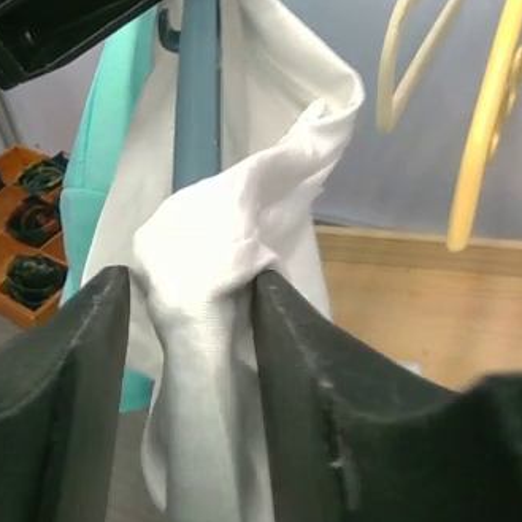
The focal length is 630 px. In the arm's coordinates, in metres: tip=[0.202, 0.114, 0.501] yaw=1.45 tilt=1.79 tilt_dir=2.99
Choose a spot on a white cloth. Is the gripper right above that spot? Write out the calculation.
White cloth: at (197, 243)
Where the gripper would land: (188, 281)
Gap right in the image ≈ 0.005 m
Gap up in the image ≈ -0.008 m, after correcting for the viewing angle (in raw pixels, the point is above the landing spot)
Image right, in the arm's axes = (cos(yaw), sin(yaw)) = (cos(1.45), sin(1.45)) = (0.121, 0.993)
Image up, in the arm's axes = (-sin(yaw), cos(yaw)) = (-0.993, 0.121)
Move = gap right × image right + gap up × image up = 0.005 × (0.121, 0.993) + (-0.008) × (-0.993, 0.121) = (0.009, 0.004) m
New position = tip + move = (0.202, 0.114) + (0.009, 0.004) = (0.211, 0.118) m
Length of the move = √(0.009² + 0.004²) = 0.010 m
Lined up (within 0.02 m)? 0.010 < 0.02, so yes
